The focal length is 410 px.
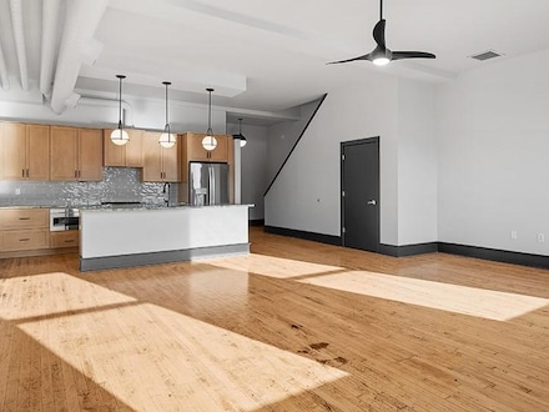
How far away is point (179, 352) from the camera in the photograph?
3.12 meters

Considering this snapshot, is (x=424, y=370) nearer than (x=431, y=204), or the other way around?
(x=424, y=370)

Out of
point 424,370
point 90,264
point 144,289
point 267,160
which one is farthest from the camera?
point 267,160

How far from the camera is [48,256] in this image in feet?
25.0

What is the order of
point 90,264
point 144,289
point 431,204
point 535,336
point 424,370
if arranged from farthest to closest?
point 431,204 > point 90,264 > point 144,289 > point 535,336 > point 424,370

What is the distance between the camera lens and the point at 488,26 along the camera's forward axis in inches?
191

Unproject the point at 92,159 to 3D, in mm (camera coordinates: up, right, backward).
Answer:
(930, -3533, -8321)

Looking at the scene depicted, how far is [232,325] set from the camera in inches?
145

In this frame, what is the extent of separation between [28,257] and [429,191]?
7190mm

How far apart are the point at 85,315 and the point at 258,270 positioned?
255 cm

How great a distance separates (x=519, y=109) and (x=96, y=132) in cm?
765

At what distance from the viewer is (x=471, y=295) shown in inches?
178

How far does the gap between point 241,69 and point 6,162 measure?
449 cm

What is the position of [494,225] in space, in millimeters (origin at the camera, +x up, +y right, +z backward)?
(-315, 3597, -6492)

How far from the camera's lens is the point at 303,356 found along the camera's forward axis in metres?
2.98

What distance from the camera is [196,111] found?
9.69m

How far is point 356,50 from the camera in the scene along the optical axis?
5.61m

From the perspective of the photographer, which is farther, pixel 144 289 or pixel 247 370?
pixel 144 289

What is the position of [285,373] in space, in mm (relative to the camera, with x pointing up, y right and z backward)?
(-1080, 76, -2719)

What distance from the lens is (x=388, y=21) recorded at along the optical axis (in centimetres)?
476

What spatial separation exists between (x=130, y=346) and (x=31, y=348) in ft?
2.39

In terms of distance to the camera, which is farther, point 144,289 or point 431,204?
point 431,204

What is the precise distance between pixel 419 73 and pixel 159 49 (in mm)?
4151
